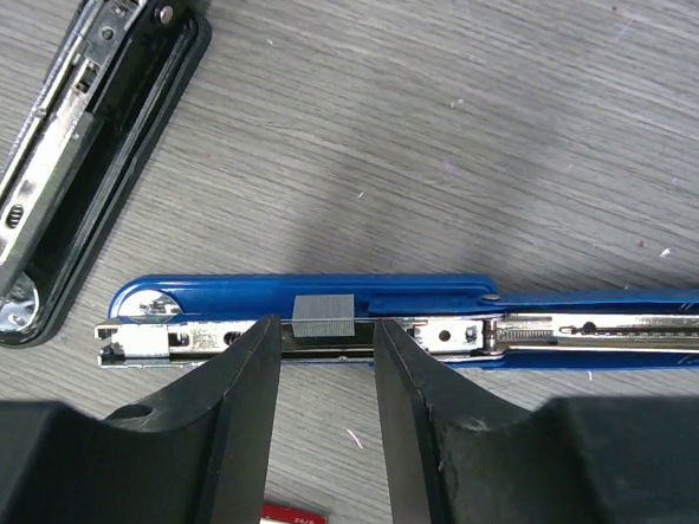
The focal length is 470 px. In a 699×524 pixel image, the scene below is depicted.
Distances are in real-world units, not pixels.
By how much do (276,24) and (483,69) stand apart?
3.07 inches

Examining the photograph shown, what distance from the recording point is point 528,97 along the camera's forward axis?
0.17 metres

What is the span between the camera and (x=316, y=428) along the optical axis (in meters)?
0.19

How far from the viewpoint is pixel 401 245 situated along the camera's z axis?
17.9cm

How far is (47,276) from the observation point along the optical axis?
0.593 feet

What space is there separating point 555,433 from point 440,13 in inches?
6.60

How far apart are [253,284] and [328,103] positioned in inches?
2.89

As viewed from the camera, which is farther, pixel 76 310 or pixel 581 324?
pixel 76 310

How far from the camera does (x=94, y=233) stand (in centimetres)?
18.1

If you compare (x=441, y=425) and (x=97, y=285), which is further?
(x=97, y=285)

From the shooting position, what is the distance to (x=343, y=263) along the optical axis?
182mm

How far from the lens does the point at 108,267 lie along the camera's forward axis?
0.618ft

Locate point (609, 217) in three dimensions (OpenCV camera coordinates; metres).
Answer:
(0.095, -0.016, 0.173)

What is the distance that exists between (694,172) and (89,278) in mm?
236

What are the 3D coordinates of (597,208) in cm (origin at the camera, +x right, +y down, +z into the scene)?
(9.1, -1.9, 17.3)

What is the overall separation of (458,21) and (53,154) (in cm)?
14.9

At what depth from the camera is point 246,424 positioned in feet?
0.31

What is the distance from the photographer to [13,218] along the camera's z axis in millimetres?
160

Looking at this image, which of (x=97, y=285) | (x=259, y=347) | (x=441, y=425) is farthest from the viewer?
(x=97, y=285)

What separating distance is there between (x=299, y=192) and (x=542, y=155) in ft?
0.30

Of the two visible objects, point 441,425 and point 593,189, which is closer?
point 441,425

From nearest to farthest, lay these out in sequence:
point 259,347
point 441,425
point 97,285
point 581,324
point 441,425 < point 259,347 < point 581,324 < point 97,285

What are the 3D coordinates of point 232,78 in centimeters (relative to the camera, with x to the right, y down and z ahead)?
(-4.5, -7.0, 17.6)
